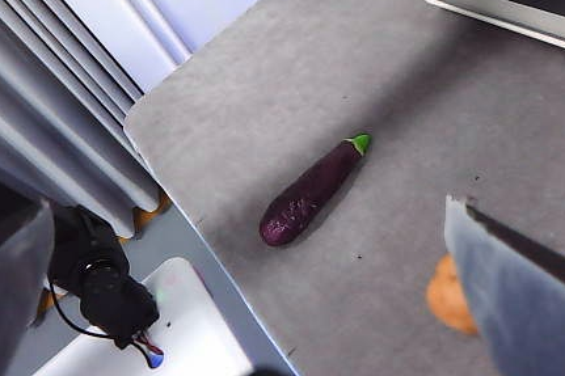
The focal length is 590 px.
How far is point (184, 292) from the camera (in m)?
0.666
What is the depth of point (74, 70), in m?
1.517
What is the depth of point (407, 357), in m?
0.503
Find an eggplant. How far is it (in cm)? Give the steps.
Pixel: (294, 208)
Edges: (264, 240), (368, 135)
Size in the image = sqrt((368 - 264)^2 + (240 - 135)^2) = 148 px
True size: about 17.0 cm
Distance from the camera = focal length * true size / size in the image = 590 * 17.0 / 148 = 67.8 cm
